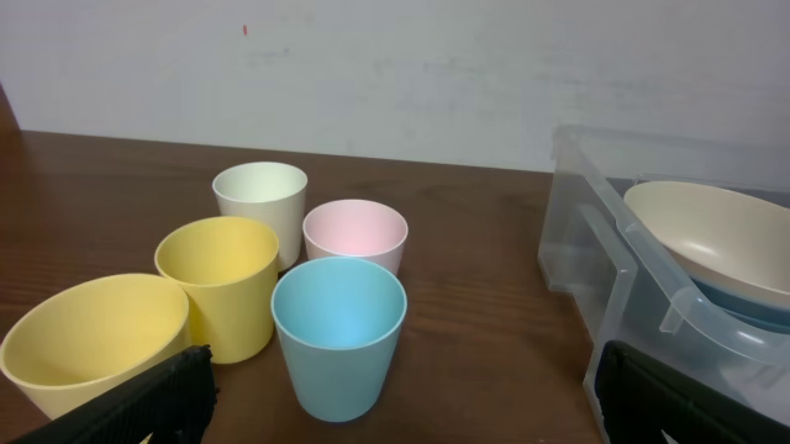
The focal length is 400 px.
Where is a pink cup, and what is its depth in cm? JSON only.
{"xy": [352, 227], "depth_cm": 33.4}
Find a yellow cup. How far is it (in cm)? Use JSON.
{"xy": [215, 257], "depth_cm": 29.6}
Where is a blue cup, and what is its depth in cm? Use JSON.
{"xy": [338, 297], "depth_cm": 27.2}
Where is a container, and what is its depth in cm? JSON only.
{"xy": [744, 353], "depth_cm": 15.7}
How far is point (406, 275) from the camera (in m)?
0.38
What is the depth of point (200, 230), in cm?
28.4
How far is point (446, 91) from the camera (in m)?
0.56
